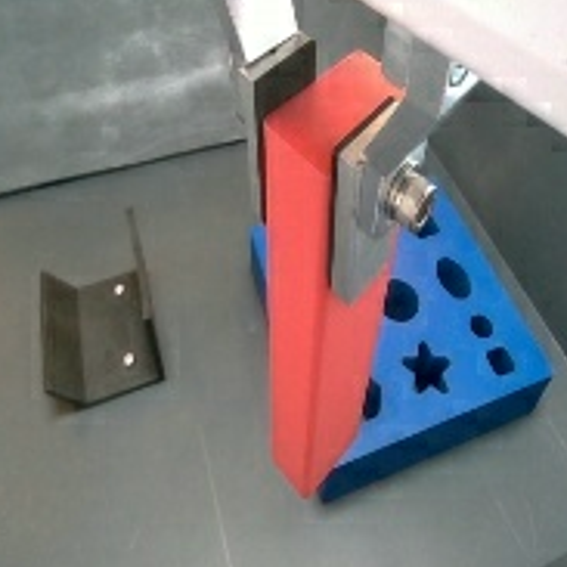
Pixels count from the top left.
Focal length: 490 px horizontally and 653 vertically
How far away does point (159, 404) sit from the point where this was shot?
Answer:
18.7 inches
Please report the distance between the lens and point (435, 258).
Answer:
20.1 inches
how far apart point (171, 156) and point (497, 469)
Answer:
19.6 inches
Is point (317, 292) set back farther from the camera than point (333, 23)?
Answer:
no
how much deeper in the frame is point (171, 156) than point (497, 469)
Answer:
9.2 inches
Depth reading at point (314, 323)?
Answer:
6.4 inches
